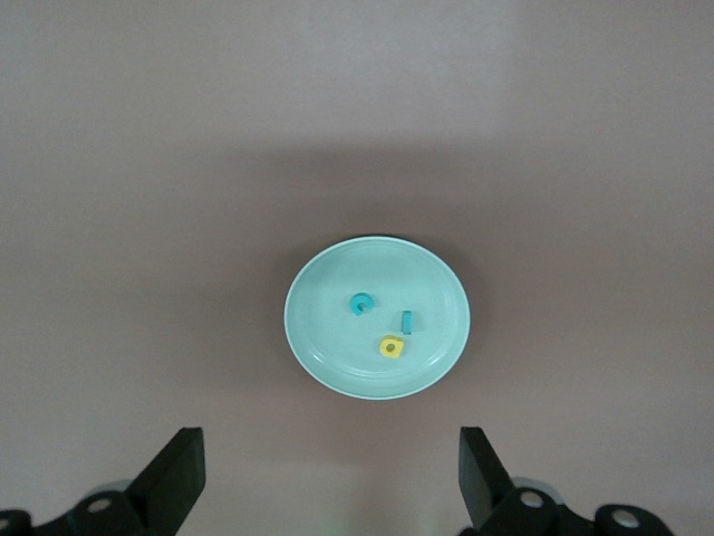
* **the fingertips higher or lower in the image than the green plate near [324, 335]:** Lower.
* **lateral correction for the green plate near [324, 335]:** Left.
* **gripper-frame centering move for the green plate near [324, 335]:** 3.2 centimeters to the left, then 3.8 centimeters down.
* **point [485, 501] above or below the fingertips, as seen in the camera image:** Below.
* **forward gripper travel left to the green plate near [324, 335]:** 32.6 centimeters.
